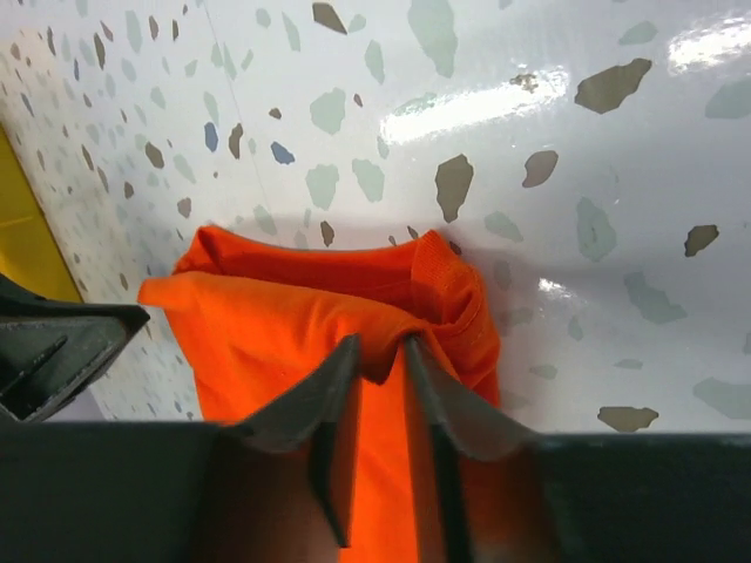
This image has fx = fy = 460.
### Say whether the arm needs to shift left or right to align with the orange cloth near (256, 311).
left

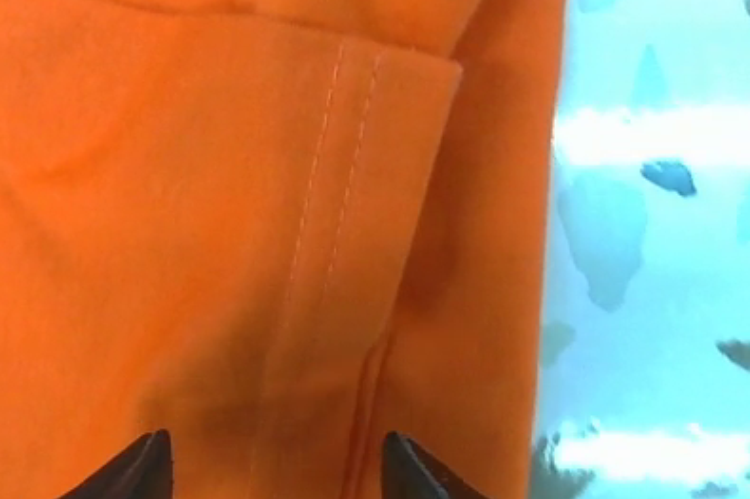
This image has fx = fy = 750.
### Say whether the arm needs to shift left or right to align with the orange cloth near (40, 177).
left

